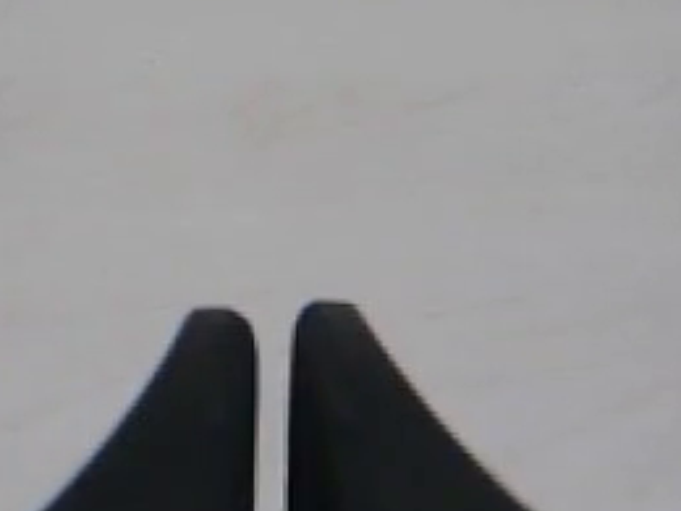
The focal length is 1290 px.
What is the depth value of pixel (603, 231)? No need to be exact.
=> 12 inches
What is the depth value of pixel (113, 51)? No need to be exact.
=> 13 inches
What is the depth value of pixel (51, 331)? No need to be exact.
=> 11 inches
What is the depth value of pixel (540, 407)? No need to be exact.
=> 11 inches
